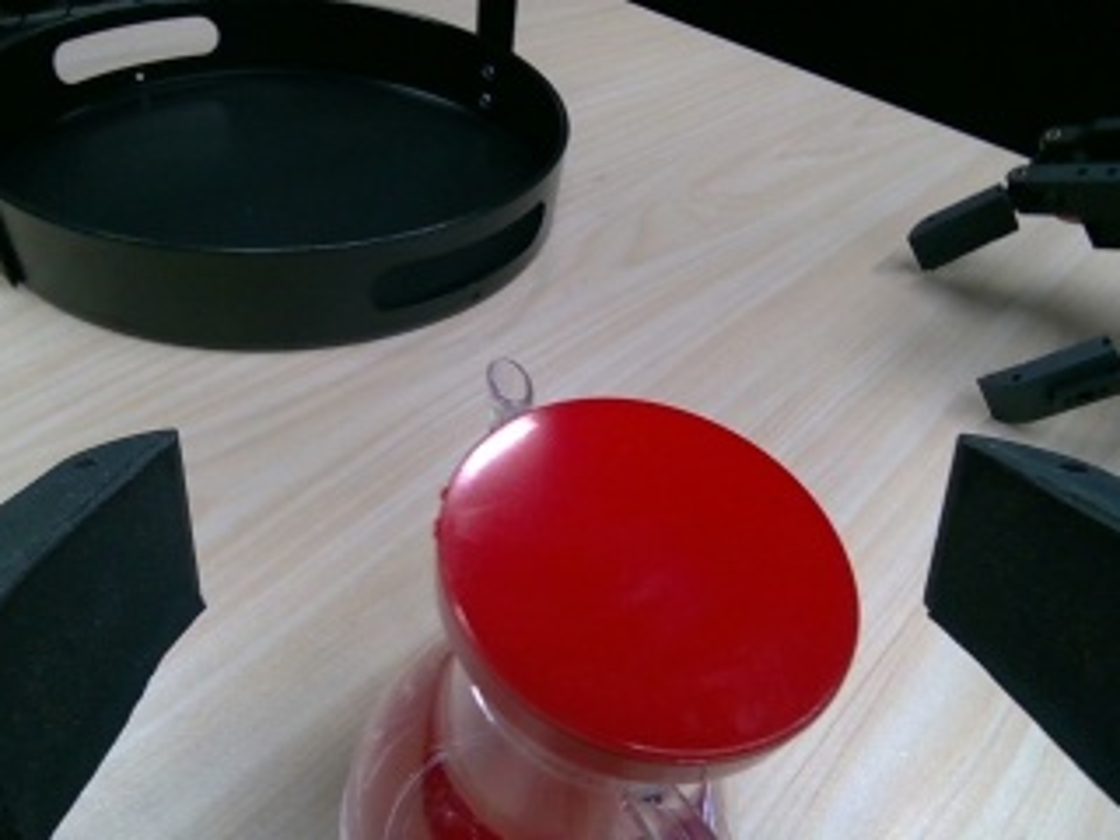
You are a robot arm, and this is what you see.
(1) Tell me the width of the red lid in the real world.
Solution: roughly 4.2 cm
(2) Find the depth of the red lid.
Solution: About 7.7 cm from the camera.
